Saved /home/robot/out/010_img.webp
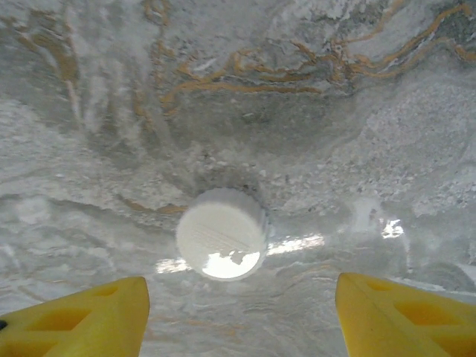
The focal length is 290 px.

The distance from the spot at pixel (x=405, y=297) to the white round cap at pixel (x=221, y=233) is 7.2 cm.
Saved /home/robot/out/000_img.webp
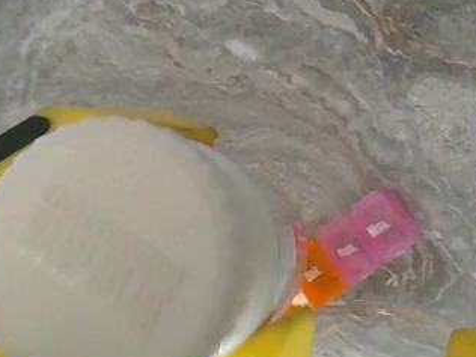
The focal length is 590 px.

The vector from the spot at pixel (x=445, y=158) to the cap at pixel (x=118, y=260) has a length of 32.3 cm.
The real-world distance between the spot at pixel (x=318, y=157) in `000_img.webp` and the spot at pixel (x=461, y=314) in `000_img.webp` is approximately 13.7 cm.
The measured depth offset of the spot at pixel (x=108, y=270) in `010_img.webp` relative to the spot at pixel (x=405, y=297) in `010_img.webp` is 9.1 cm.
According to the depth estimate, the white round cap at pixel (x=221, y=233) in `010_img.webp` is 12.5 cm from the camera.
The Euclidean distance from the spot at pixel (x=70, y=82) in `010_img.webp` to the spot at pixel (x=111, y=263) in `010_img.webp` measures 9.6 cm.
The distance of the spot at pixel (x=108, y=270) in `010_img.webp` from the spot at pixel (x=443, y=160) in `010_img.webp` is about 17.3 cm.
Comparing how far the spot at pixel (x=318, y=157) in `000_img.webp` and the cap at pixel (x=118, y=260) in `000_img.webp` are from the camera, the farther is the spot at pixel (x=318, y=157) in `000_img.webp`.
